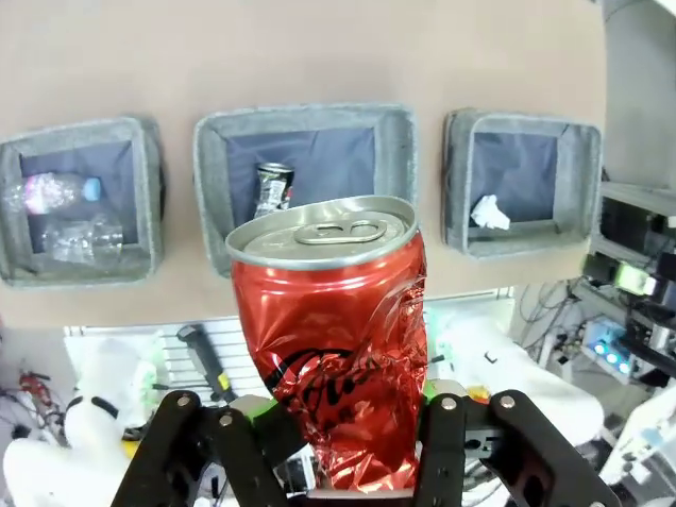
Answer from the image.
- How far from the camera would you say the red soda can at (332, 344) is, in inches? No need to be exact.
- Somewhere near 4 in.
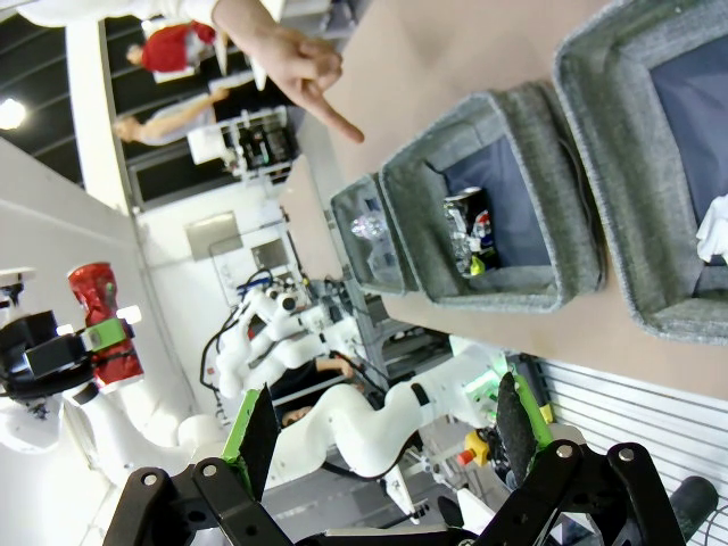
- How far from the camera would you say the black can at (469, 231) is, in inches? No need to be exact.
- Somewhere near 20 in.
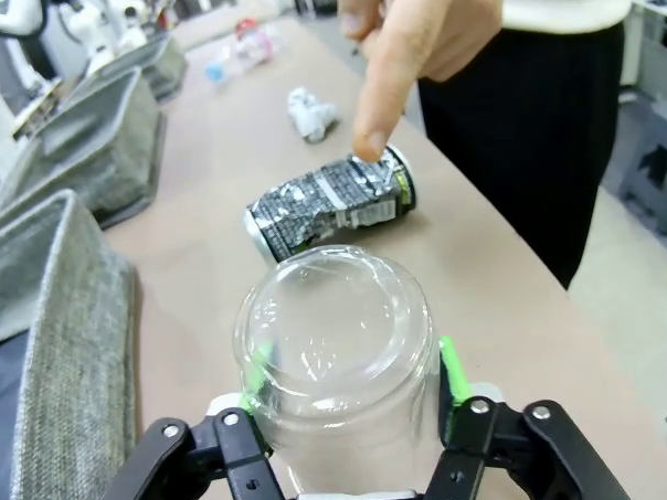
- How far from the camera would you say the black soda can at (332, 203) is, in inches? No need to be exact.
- Somewhere near 10 in.
